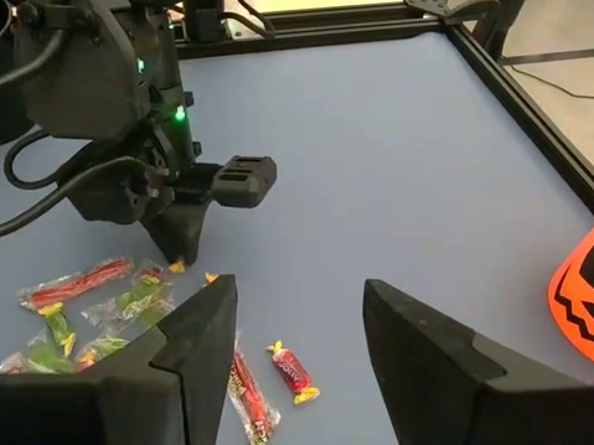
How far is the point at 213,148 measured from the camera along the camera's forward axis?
454 millimetres

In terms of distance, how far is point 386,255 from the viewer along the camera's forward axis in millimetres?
392

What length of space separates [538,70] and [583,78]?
0.220 metres

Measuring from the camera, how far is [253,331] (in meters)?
0.335

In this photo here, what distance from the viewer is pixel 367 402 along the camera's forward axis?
31.2cm

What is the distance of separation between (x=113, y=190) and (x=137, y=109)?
6.6 cm

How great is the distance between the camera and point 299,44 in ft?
1.905

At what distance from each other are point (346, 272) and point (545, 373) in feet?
1.032

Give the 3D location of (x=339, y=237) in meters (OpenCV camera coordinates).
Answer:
(0.041, 0.015, 0.399)

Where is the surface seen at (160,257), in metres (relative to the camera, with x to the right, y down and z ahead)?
(-0.128, 0.032, 0.366)

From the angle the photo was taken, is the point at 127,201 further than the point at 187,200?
No

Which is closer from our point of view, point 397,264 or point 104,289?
point 104,289

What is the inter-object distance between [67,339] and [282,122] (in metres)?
0.327

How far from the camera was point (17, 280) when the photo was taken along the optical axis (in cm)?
33.8

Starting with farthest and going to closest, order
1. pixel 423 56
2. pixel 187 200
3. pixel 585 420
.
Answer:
pixel 423 56 → pixel 187 200 → pixel 585 420

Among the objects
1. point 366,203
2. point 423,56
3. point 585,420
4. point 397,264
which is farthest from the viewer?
point 423,56

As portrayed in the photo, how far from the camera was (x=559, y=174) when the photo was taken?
48.0 cm

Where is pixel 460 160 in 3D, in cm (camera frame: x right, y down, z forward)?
(18.8, -7.2, 47.8)

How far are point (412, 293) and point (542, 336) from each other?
0.114 meters

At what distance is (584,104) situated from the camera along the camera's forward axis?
204.6 centimetres

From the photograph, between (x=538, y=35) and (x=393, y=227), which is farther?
(x=538, y=35)

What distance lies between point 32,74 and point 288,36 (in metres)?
0.448

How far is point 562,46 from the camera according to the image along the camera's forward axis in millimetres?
2353
